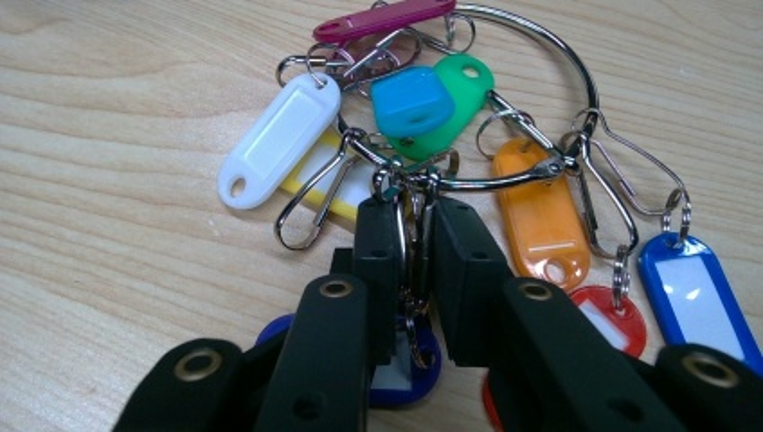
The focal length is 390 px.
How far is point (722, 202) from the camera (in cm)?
12.2
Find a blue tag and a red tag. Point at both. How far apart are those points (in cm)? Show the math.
Blue tag: at (697, 312), depth ≈ 10.6 cm
Red tag: at (621, 326), depth ≈ 10.4 cm
Gap in the image plane ≈ 2.2 cm
Depth gap = 10.6 − 10.4 = 0.2 cm
Distance = √(gap in the image plane² + depth gap²) = √(2.2² + 0.2²) = 2.2 cm
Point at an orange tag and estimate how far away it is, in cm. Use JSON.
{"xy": [547, 238], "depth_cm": 11.3}
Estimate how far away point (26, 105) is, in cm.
13.0
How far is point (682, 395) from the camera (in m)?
0.052
